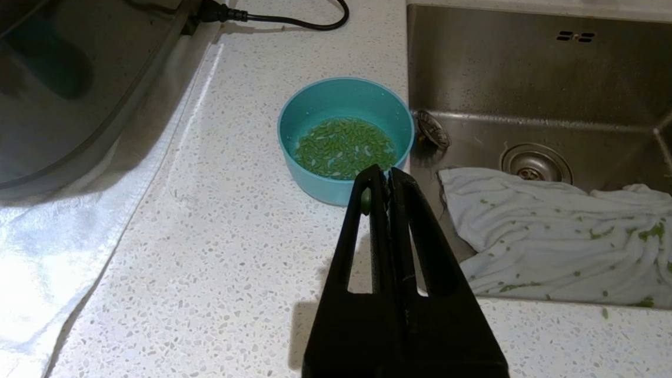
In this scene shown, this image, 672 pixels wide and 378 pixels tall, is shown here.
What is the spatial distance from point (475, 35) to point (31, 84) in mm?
484

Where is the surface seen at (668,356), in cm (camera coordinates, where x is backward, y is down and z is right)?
(-25.2, 11.8, 23.3)

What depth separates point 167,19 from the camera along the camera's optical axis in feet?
1.098

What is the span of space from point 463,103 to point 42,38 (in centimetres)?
53.4

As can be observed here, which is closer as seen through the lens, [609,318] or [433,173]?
[609,318]

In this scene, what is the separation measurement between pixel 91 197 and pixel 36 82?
0.132 m

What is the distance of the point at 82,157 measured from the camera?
246 millimetres

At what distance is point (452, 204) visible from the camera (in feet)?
1.727

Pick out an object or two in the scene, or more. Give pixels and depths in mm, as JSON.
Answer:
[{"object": "speckled white counter", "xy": [219, 248], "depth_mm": 299}]

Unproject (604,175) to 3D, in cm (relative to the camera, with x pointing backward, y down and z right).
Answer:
(-57.7, -2.2, 42.4)

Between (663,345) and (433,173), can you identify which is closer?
(663,345)

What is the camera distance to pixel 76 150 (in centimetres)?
24.3

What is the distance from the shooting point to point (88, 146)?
0.247m

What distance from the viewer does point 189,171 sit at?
33.5 centimetres

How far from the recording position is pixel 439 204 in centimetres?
53.5

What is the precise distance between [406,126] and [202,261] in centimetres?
19.2

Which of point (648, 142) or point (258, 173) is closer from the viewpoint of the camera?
point (258, 173)

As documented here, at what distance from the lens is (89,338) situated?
262mm
